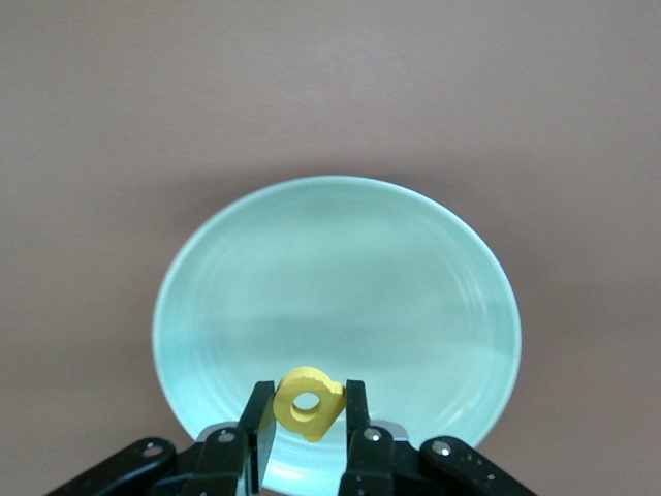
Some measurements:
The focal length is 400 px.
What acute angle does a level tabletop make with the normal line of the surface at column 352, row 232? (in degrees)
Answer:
78
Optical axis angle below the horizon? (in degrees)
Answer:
74
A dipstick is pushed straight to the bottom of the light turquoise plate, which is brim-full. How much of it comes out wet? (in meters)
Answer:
0.02
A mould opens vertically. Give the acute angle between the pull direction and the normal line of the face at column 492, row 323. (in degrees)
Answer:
36
